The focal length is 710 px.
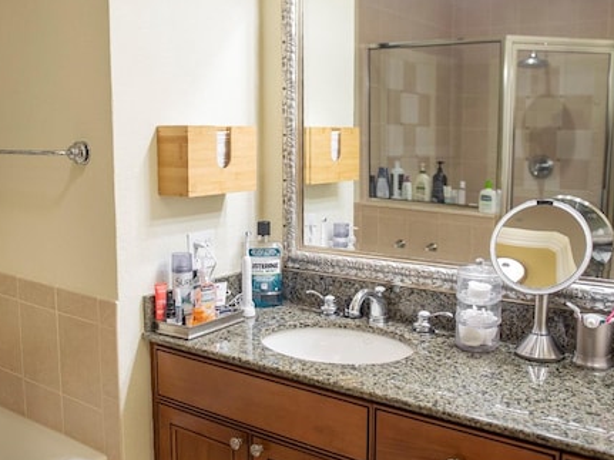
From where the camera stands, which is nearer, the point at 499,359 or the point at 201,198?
the point at 499,359

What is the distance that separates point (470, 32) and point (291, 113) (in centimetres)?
60

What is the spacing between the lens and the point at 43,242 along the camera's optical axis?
206 cm

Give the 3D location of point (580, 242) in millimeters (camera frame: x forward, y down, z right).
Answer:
(1714, 31, 656)

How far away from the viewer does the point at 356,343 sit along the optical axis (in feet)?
6.55

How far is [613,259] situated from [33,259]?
1596 millimetres

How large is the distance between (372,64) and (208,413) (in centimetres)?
110

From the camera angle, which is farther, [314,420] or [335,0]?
[335,0]

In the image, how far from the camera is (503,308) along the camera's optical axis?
184cm

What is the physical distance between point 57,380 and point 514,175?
4.65 feet

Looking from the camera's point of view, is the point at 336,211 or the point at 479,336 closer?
the point at 479,336

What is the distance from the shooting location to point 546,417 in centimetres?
137

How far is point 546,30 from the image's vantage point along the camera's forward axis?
1.78 metres

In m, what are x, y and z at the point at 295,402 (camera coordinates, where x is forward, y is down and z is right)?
(1.67, 0.41, -0.03)

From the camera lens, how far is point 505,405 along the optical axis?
4.72ft

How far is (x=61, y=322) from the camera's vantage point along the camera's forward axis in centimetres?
203

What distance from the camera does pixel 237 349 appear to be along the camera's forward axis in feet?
5.96

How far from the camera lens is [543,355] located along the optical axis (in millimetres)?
1691

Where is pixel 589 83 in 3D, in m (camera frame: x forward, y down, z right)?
(1.73, -0.35, 0.68)

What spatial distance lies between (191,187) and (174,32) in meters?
0.44

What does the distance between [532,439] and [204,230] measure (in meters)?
1.13
